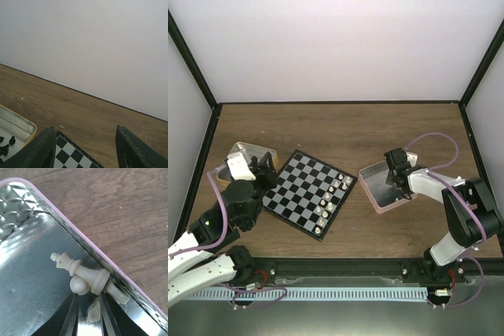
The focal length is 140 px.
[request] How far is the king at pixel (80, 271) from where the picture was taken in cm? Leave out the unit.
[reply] 10.0
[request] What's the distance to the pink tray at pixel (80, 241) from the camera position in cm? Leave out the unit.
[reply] 10.6
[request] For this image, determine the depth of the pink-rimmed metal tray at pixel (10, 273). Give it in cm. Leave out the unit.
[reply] 11.4
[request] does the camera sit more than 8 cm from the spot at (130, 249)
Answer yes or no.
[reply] yes
